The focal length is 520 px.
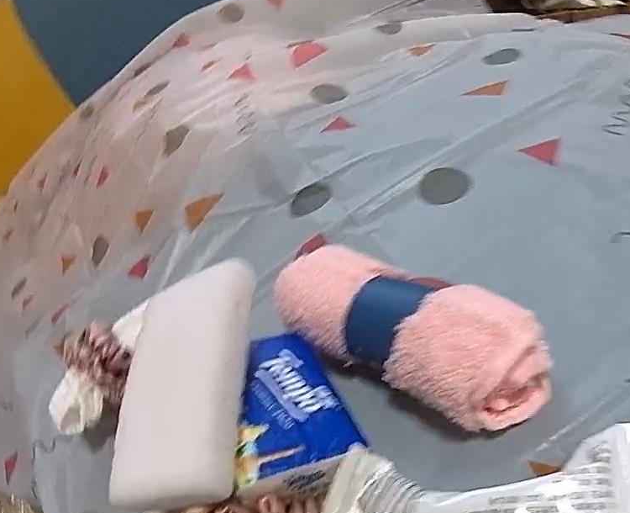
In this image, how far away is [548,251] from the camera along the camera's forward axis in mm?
227

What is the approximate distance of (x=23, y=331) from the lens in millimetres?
488

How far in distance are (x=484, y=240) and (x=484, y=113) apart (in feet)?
0.41

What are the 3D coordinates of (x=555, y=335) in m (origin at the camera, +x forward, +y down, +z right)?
(0.194, 0.029, 0.098)

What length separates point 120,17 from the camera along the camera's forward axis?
2.587 feet

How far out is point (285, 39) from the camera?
0.60m

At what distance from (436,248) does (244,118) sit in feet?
0.72

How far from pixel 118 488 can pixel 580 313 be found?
199mm

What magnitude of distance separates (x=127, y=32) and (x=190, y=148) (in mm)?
547

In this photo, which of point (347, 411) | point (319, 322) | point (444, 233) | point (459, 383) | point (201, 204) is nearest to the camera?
point (459, 383)

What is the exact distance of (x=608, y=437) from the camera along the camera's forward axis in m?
0.14

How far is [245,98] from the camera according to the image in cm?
43.4

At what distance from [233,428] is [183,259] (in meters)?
0.20

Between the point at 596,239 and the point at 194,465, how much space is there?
201 millimetres

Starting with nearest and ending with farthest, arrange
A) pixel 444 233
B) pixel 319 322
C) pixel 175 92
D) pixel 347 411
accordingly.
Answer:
pixel 347 411 → pixel 319 322 → pixel 444 233 → pixel 175 92

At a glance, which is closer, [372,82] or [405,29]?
[372,82]

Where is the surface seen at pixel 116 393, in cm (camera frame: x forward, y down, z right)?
(28.2, 7.2, -11.9)

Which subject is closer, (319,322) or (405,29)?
(319,322)

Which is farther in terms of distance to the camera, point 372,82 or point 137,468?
point 372,82

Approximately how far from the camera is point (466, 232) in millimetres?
261

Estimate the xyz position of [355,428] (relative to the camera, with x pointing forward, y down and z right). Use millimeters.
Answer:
(188, 65, 15)

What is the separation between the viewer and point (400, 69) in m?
0.44

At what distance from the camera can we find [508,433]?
17.3 cm
